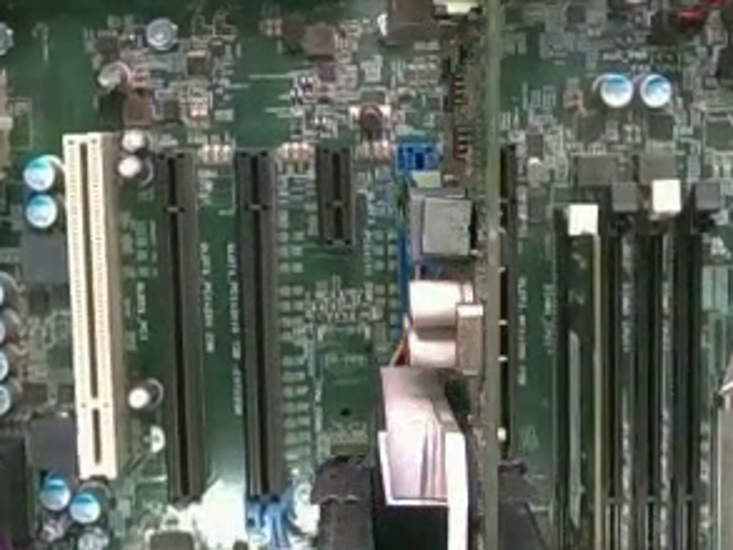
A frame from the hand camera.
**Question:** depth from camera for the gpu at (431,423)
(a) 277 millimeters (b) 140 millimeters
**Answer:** (b)

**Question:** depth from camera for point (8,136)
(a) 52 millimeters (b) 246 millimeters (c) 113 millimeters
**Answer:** (b)

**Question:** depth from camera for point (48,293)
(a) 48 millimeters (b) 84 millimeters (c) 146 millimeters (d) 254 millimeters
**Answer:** (d)

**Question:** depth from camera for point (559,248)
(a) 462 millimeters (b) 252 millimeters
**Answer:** (b)

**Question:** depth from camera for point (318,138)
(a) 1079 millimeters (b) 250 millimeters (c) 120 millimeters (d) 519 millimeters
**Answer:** (b)

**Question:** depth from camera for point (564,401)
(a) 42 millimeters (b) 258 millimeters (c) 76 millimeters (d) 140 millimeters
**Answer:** (b)

